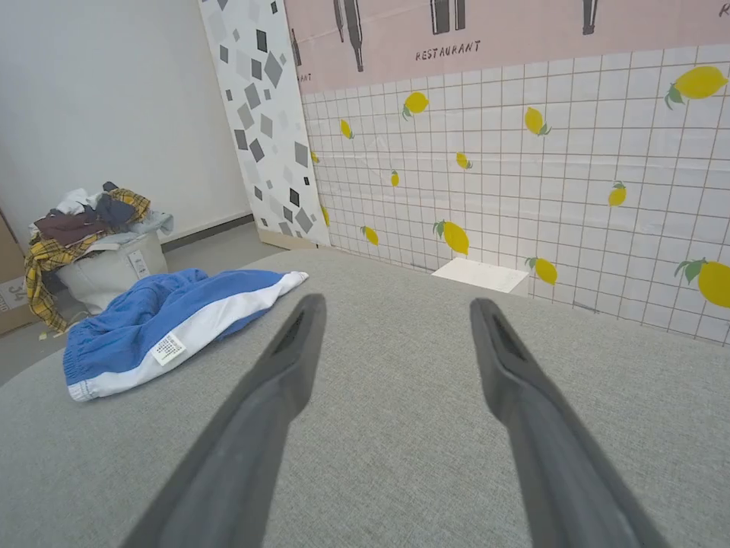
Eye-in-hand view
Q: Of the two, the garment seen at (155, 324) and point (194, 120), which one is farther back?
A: point (194, 120)
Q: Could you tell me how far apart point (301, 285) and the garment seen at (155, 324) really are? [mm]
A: 191 millimeters
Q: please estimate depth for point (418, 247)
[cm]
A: 116.3 centimeters
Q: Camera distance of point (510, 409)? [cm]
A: 7.9 centimeters
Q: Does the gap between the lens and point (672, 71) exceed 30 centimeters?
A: yes
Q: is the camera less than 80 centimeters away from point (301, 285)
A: yes
